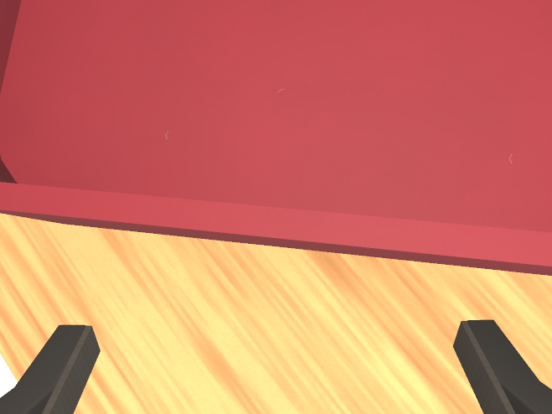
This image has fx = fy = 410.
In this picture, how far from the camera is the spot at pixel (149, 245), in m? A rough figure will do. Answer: 0.14 m from the camera.
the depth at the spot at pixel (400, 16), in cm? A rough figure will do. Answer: That's 14 cm.
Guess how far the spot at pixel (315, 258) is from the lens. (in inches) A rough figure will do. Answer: It's about 5 in away.
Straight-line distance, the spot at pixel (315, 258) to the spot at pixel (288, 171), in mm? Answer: Roughly 30 mm in a straight line.
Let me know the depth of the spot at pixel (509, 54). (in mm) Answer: I'd say 134 mm.
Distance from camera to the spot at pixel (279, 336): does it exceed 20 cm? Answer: no
